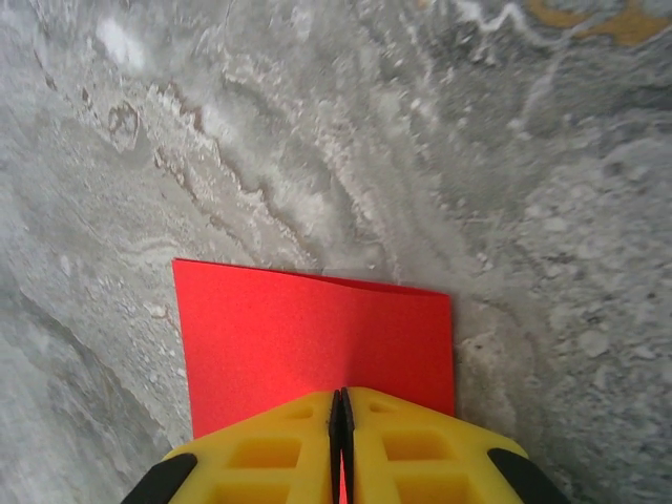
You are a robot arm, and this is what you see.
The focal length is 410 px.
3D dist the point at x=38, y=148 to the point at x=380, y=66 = 19.1 centimeters.
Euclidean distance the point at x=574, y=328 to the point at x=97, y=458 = 24.2 centimeters.
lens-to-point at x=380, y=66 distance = 7.7 centimeters.
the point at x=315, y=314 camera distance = 9.6 centimeters.
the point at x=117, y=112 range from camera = 14.1 centimeters.
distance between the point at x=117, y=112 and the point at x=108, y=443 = 15.8 centimeters.
